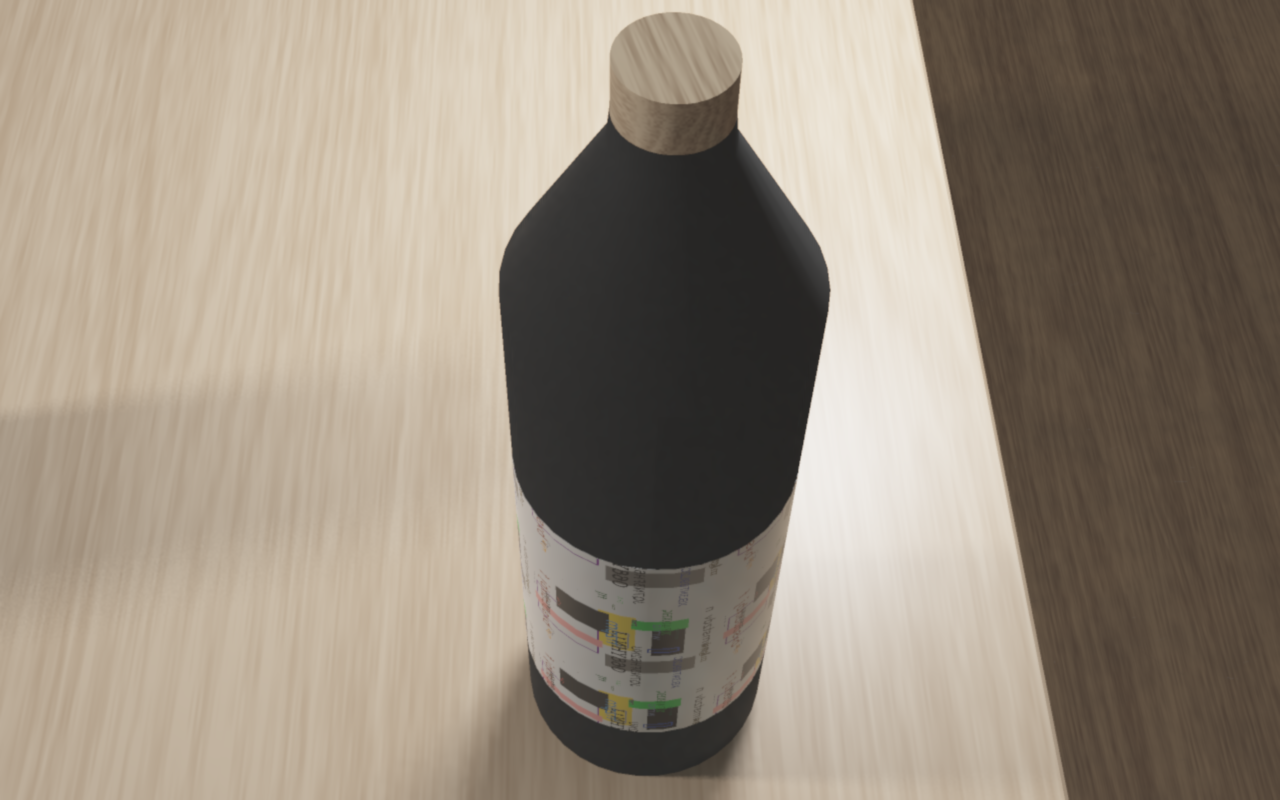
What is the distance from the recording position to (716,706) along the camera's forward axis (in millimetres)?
552

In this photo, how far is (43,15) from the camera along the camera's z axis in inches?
32.10

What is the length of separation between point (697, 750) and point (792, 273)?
0.239m

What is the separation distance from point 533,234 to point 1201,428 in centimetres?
144.6

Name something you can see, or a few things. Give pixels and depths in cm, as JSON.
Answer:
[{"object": "bottle", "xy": [658, 407], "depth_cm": 39.4}]

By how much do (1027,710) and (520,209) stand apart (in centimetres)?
32.3

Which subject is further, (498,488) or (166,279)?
(166,279)

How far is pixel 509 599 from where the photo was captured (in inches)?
24.66

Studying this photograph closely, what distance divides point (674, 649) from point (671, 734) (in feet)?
0.220

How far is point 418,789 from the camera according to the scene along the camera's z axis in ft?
1.904

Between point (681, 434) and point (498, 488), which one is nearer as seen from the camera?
point (681, 434)

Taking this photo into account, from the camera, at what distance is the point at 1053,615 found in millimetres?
1571

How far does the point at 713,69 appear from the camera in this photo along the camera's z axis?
355 millimetres

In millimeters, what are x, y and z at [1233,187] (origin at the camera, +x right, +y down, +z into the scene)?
(713, -255, 1910)

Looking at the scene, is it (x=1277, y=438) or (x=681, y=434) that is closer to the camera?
(x=681, y=434)

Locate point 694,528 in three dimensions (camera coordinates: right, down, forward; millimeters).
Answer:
(15, 36, 442)

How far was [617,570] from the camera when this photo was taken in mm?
462

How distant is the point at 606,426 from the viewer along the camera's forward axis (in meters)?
0.404
